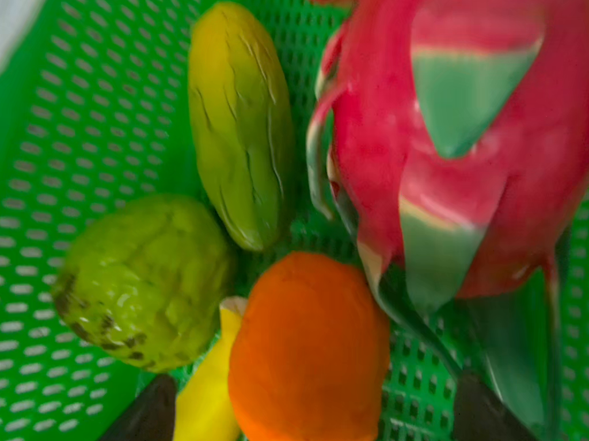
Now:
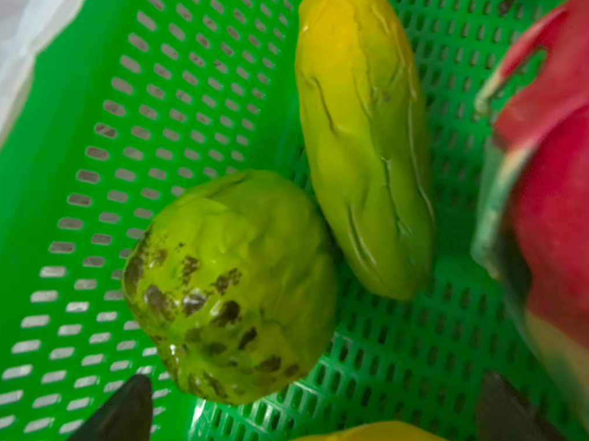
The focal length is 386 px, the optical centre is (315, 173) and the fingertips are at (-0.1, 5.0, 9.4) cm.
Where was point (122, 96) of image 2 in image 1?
[42, 120]
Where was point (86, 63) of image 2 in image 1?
[9, 97]
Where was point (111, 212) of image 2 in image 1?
[39, 223]
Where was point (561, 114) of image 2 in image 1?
[334, 99]
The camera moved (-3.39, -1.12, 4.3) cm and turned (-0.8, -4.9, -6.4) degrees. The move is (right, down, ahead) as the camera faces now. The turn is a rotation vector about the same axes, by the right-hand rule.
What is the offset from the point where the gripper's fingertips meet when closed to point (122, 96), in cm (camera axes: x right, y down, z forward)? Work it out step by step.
Match in image 1: (42, 120)
Lens distortion: small
With the camera's turn undone = (42, 120) rotated by (0.8, 4.9, 6.4) degrees = (95, 91)
Disparity in x = 95 − 122 = -27 px
Pixels from centre = 95 − 315 = -220 px
Depth = (focal length × move right − pixels from centre × move ahead) ÷ disparity = (386 × (-3.39) − (-220) × 4.3) ÷ (-27) = (-1308.54 − (-946)) ÷ (-27) = -362.54 ÷ (-27) = 13.4 cm
Right of the camera ≈ -6.7 cm
Down from the camera ≈ -2.5 cm
Offset = (right, down, depth) − fingertips = (-6.7, -2.5, 13.4) − (-0.1, 5.0, 9.4) = (-6.6, -7.5, 4.0) cm
If I closed now, would that point be between the fingertips? no
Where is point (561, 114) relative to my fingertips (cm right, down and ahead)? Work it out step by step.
Match in image 1: (334, 99)
Lens distortion: small
With the camera's turn undone = (334, 99) rotated by (0.8, 4.9, 6.4) degrees = (376, 97)
Disparity in x = 376 − 561 = -185 px
Pixels from centre = 376 − 315 = 61 px
Depth = (focal length × move right − pixels from centre × move ahead) ÷ disparity = (386 × (-3.39) − 61 × 4.3) ÷ (-185) = (-1308.54 − 262.3) ÷ (-185) = -1570.84 ÷ (-185) = 8.5 cm
Right of the camera = (x − centre x) × depth ÷ focal length = (561 − 315) × 8.5 ÷ 386 = 5.4 cm
Down from the camera = (y − centre y) × depth ÷ focal length = (114 − 173) × 8.5 ÷ 386 = -1.3 cm
Offset = (right, down, depth) − fingertips = (5.4, -1.3, 8.5) − (-0.1, 5.0, 9.4) = (5.5, -6.3, -0.9) cm
If I closed now, would that point be between the fingertips? no
